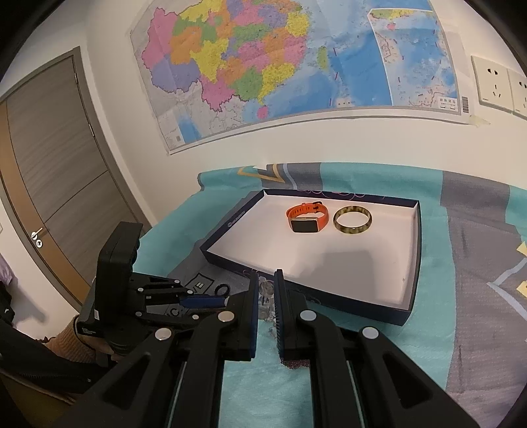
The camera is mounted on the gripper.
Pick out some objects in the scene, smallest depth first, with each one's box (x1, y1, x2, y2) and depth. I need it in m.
1. white shallow box: [201, 189, 421, 325], 0.211 m
2. brown patterned bracelet: [333, 206, 373, 234], 0.275 m
3. orange smart watch: [286, 201, 329, 233], 0.299 m

